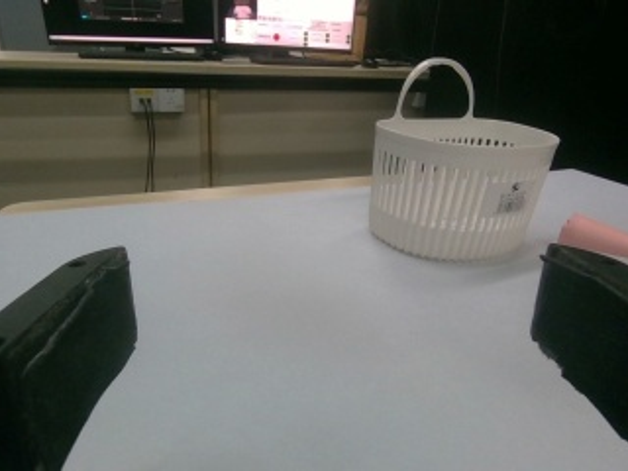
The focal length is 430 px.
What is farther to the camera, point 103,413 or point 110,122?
point 110,122

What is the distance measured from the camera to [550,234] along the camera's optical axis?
0.43 metres

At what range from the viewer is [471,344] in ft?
0.88

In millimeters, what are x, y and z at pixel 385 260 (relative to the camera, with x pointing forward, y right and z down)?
(359, 59, 20)

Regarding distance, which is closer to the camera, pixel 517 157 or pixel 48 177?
pixel 517 157

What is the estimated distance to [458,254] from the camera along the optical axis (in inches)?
14.10

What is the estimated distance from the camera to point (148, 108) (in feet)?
4.39

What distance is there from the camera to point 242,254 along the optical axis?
0.35m

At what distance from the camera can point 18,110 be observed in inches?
47.16

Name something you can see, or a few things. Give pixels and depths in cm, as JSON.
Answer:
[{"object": "brush handle", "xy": [611, 240], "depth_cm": 36.9}, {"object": "basket", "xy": [452, 197], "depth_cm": 33.6}]

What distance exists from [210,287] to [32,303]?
0.24m

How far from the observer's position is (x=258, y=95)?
4.957 ft

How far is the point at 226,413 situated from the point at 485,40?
1559mm

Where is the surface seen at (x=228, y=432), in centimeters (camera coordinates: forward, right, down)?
(19.5, -4.0, 9.1)

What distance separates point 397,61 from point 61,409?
2.13 metres

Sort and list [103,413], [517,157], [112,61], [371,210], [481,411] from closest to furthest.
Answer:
[103,413]
[481,411]
[517,157]
[371,210]
[112,61]

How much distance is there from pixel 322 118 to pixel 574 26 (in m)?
0.83

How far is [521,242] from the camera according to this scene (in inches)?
15.34
